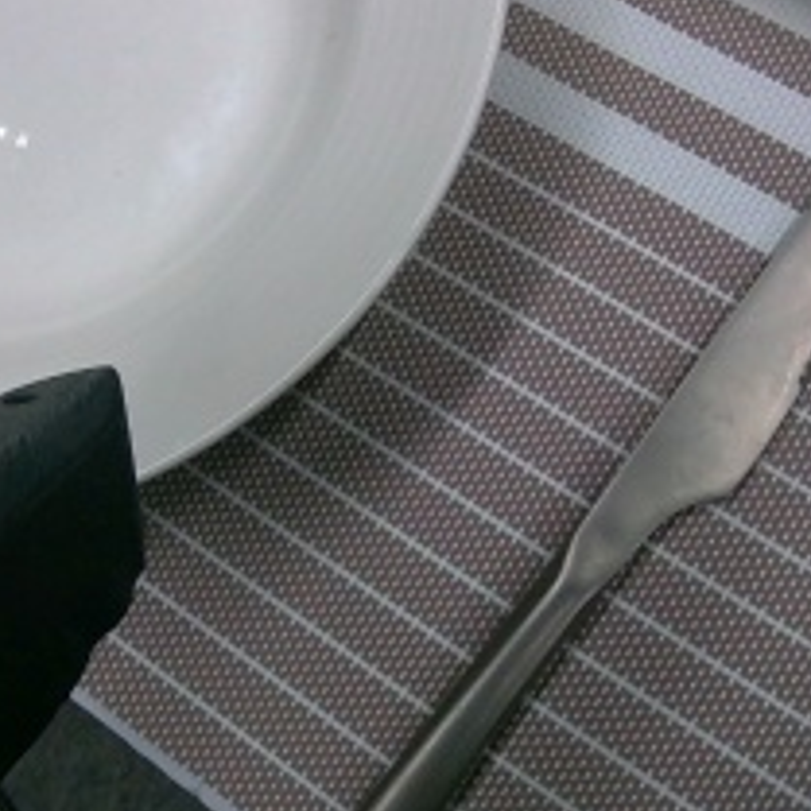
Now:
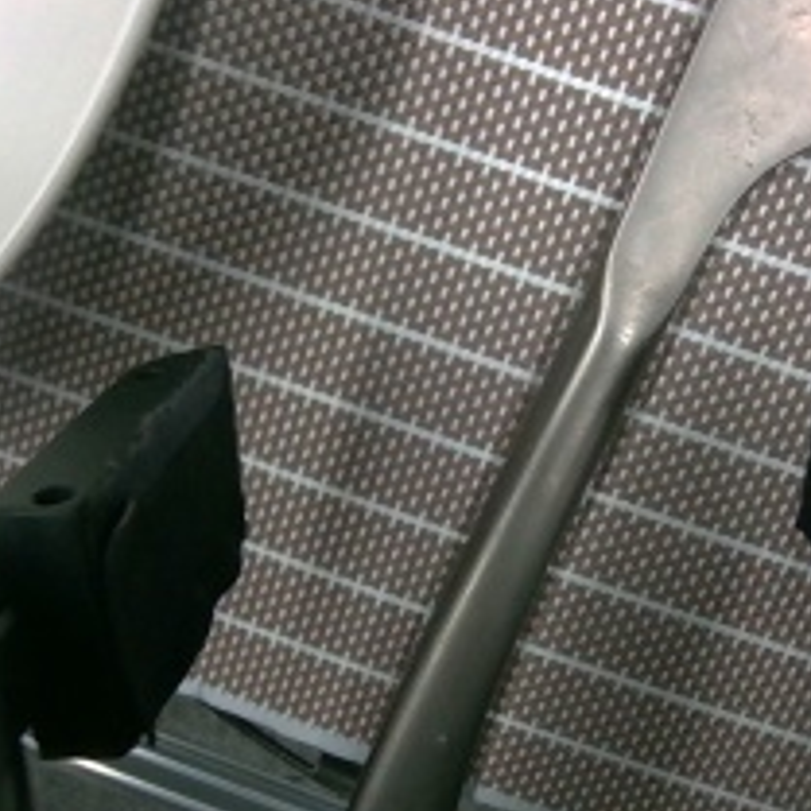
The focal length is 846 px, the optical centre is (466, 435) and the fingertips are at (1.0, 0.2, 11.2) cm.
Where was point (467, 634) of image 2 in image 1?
[414, 788]
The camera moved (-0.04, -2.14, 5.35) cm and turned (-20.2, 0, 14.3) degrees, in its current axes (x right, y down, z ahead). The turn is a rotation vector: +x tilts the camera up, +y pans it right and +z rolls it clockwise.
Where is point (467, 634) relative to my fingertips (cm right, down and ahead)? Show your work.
In image 1: (414, 788)
Lens distortion: small
Without the rotation = (414, 788) rotated by (20.2, 0, -14.3) degrees = (464, 476)
Disparity in y = 476 − 634 = -158 px
Pixels from centre = 476 − 435 = 41 px
Depth = (focal length × move down − pixels from centre × move ahead) ÷ disparity = (846 × (-2.14) − 41 × 5.35) ÷ (-158) = (-1810.44 − 219.35) ÷ (-158) = -2029.79 ÷ (-158) = 12.8 cm
Right of the camera = (x − centre x) × depth ÷ focal length = (467 − 466) × 12.8 ÷ 846 = 0.0 cm
Down from the camera = (y − centre y) × depth ÷ focal length = (634 − 435) × 12.8 ÷ 846 = 3.0 cm
From the fingertips = (right, down, depth) − fingertips = (0.0, 3.0, 12.8) − (1.0, 0.2, 11.2) = (-1.0, 2.8, 1.6) cm
Between the fingers? no
